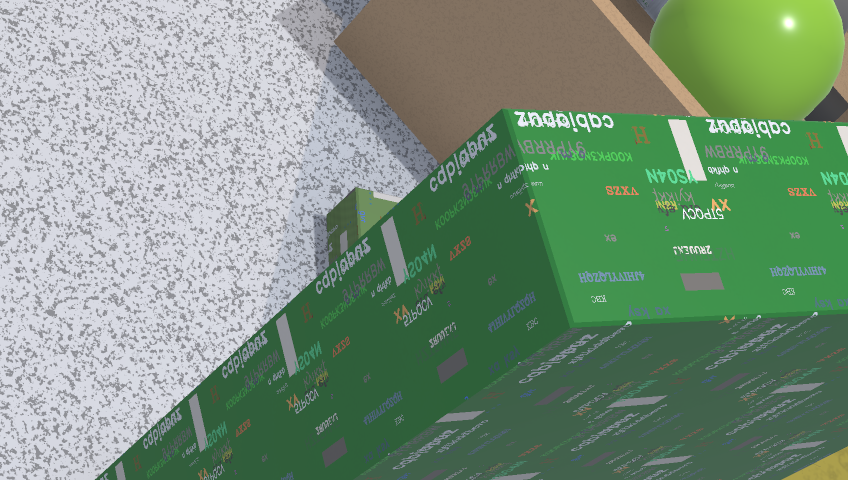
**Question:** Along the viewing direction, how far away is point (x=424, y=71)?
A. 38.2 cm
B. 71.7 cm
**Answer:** B

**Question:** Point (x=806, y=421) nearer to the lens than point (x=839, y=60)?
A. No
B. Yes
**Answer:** B

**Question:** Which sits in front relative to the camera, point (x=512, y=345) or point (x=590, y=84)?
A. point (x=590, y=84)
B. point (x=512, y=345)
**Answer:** B

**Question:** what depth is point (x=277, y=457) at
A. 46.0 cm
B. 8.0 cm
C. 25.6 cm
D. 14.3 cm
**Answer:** A

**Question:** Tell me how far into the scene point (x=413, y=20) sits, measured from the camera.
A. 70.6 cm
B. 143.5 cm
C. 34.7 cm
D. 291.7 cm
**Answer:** A

